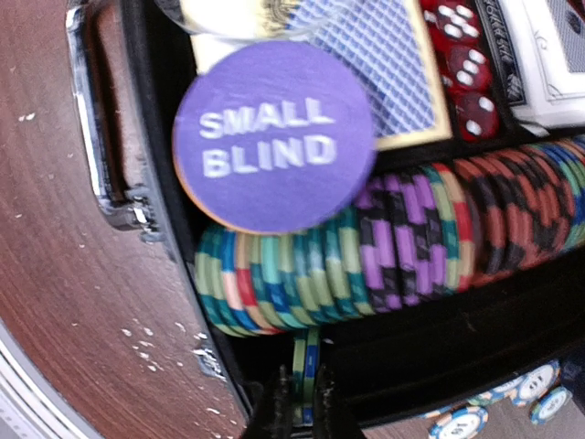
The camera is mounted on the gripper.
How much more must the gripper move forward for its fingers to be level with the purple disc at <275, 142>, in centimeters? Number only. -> 0.6
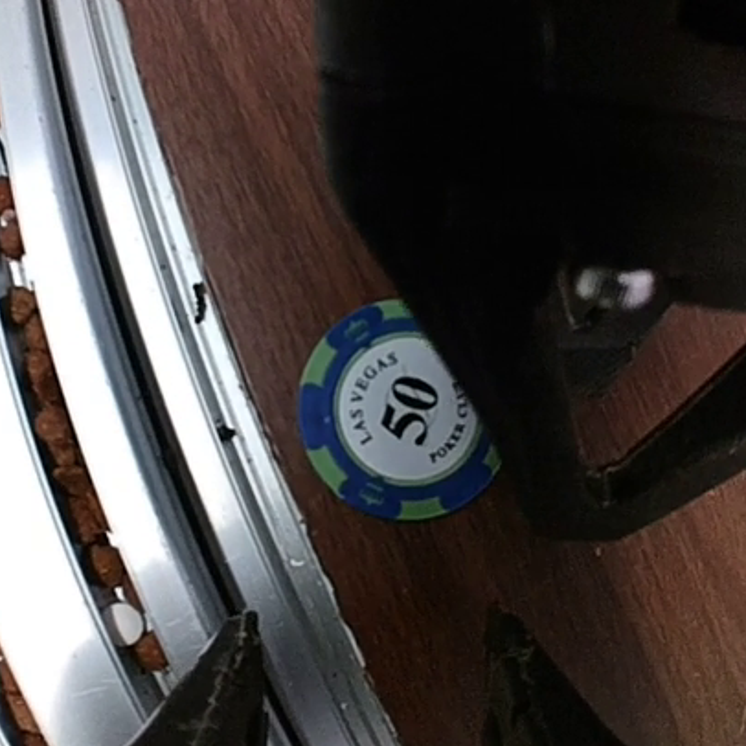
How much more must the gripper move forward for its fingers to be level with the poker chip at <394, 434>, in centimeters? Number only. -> 2.9
